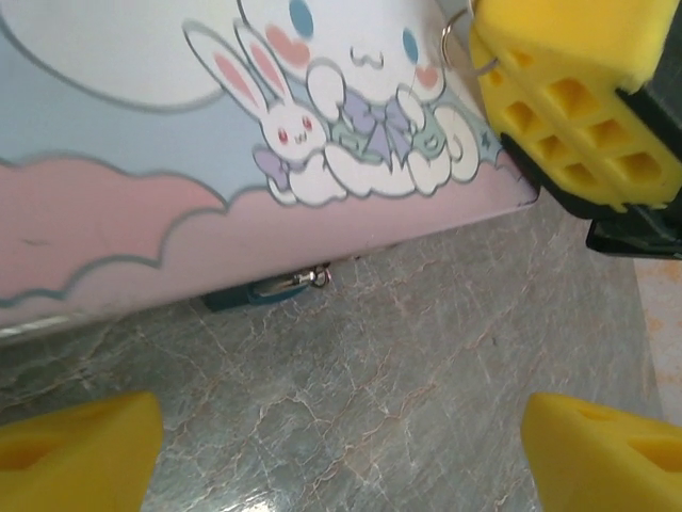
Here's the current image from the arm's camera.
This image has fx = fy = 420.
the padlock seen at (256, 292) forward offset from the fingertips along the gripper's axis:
3 cm
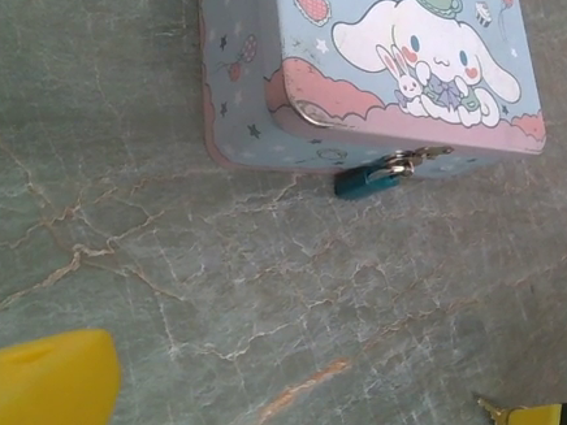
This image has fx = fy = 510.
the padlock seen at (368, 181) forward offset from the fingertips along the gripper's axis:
16 cm
